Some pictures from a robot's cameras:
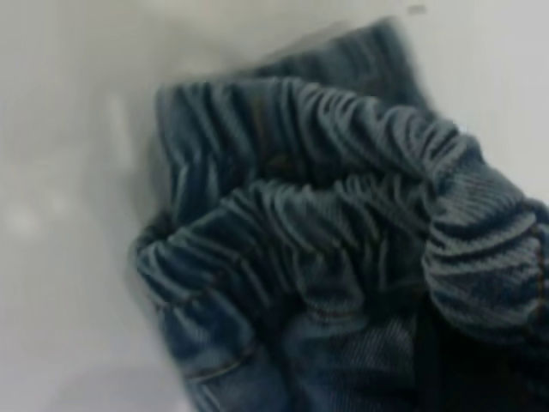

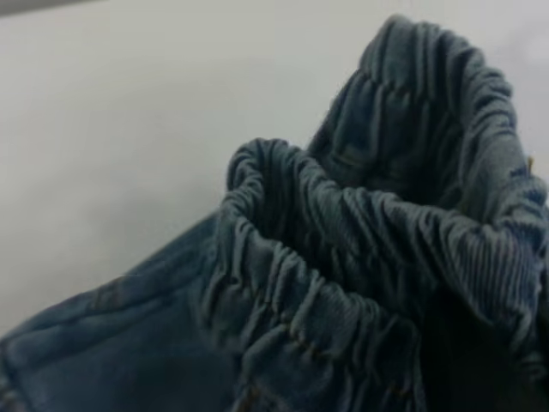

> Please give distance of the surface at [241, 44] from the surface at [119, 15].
About 8.0 centimetres.
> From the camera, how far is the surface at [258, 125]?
About 31.9 centimetres.
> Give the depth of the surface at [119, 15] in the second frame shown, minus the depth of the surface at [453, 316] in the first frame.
22.6 centimetres.
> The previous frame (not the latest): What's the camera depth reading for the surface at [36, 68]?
About 13.5 centimetres.
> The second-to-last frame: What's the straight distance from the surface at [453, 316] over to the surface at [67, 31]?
About 12.0 centimetres.
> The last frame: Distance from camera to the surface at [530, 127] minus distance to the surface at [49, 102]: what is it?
About 7.8 centimetres.
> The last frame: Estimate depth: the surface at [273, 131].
About 31.9 centimetres.
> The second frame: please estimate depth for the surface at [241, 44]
About 35.1 centimetres.
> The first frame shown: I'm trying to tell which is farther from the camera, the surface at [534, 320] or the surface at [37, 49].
The surface at [37, 49].
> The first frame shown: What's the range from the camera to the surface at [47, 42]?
About 13.7 centimetres.
